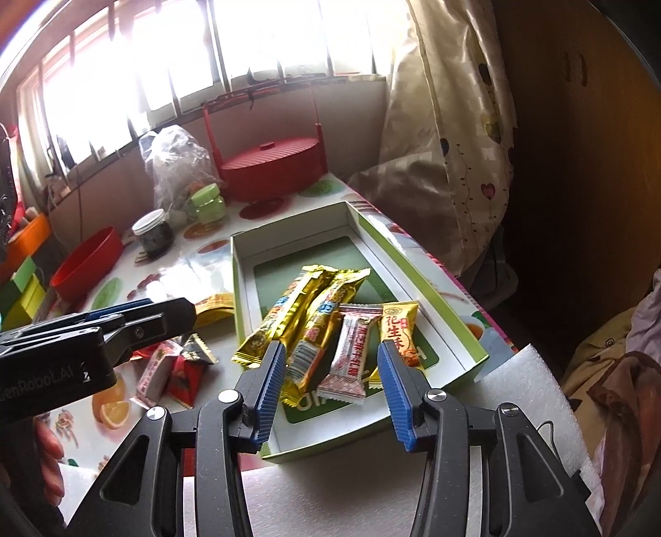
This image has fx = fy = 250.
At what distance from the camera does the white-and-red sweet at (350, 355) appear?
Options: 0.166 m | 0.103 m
0.166 m
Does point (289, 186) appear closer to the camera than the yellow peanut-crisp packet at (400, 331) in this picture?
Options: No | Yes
No
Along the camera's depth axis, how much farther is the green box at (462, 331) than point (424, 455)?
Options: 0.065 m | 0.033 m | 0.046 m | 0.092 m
0.033 m
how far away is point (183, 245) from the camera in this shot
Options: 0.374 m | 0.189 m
0.374 m
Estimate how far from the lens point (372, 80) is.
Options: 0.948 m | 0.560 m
0.560 m
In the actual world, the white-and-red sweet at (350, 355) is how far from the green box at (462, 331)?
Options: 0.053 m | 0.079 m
0.079 m
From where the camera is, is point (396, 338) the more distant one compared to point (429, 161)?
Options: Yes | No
No
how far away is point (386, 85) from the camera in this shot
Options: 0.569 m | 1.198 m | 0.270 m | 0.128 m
0.569 m
